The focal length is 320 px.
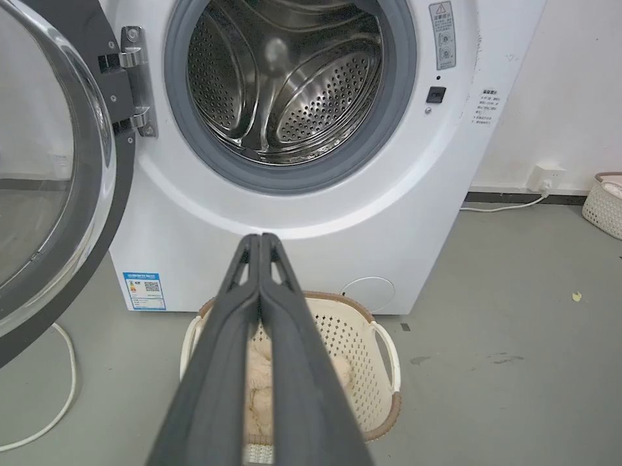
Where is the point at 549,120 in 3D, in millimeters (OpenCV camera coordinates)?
(765, -365, 1080)

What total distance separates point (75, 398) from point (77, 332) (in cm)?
14.7

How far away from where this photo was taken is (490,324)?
2.547 feet

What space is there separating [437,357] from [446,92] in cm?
51.1

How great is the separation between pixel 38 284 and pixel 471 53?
56.6 centimetres

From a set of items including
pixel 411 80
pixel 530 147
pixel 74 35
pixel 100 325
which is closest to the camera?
pixel 74 35

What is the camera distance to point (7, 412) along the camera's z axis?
459 millimetres

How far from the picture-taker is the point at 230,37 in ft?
2.199

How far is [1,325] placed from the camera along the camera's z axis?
22.1cm

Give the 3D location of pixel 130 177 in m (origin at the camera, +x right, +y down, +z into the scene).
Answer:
(-0.243, -0.075, 0.397)

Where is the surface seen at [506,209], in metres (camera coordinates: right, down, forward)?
(0.703, -0.086, 1.224)

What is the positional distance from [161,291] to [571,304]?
0.987 metres

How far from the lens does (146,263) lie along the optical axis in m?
0.546

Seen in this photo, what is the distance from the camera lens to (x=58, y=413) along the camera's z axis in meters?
0.475

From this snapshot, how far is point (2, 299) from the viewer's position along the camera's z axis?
0.259 metres

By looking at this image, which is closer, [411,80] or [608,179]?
[411,80]

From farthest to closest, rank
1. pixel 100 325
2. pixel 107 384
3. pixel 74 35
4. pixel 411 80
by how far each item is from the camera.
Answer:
pixel 100 325, pixel 107 384, pixel 411 80, pixel 74 35

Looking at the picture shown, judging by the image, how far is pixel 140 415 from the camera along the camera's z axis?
19.58 inches

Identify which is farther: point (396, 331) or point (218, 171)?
point (396, 331)

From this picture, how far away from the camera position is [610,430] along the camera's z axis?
606 mm

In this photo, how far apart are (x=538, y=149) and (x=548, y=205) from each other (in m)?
0.259

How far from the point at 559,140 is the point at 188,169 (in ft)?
4.054

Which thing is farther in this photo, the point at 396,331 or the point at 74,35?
the point at 396,331
